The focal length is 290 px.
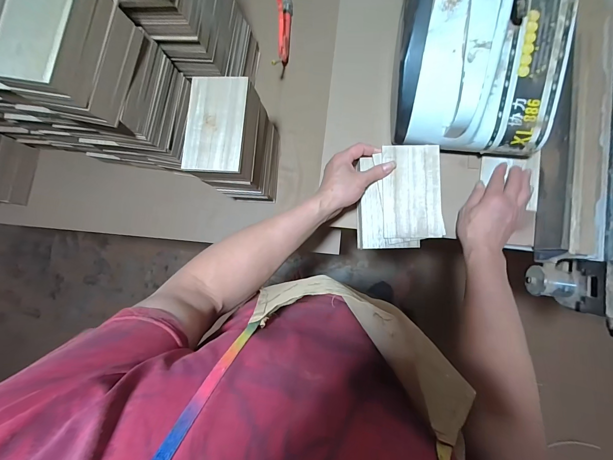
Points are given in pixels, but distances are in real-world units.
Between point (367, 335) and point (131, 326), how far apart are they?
0.233 m

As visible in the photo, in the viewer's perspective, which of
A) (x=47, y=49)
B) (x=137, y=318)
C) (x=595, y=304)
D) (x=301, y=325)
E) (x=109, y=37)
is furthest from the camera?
(x=595, y=304)

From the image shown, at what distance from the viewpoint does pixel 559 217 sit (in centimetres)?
46.2

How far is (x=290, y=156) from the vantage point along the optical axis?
73.4cm

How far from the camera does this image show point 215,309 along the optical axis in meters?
0.380

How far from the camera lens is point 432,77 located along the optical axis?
439mm

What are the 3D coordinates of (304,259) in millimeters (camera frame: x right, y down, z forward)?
(-8, 141, 1414)

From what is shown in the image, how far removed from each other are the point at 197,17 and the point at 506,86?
519 millimetres

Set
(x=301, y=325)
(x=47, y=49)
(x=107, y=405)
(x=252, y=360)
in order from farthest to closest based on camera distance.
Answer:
(x=47, y=49)
(x=301, y=325)
(x=252, y=360)
(x=107, y=405)

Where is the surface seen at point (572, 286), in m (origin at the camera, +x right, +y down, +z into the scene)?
(0.485, 0.102, 0.533)

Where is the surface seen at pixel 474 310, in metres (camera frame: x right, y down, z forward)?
(0.242, 0.116, 0.421)

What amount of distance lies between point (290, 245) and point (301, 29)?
2.061 ft

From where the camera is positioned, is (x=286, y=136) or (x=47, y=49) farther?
(x=286, y=136)

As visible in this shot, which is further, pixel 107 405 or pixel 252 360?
pixel 252 360

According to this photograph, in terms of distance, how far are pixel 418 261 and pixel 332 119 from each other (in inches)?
37.47

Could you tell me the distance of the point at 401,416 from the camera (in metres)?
0.223

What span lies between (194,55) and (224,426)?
619 mm

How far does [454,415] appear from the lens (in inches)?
9.68

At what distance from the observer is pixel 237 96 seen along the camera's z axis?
0.476 m

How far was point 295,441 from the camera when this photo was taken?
0.551ft

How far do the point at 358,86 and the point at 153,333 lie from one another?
54.5cm

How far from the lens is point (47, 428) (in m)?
0.149

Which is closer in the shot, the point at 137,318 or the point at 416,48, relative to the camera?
the point at 137,318
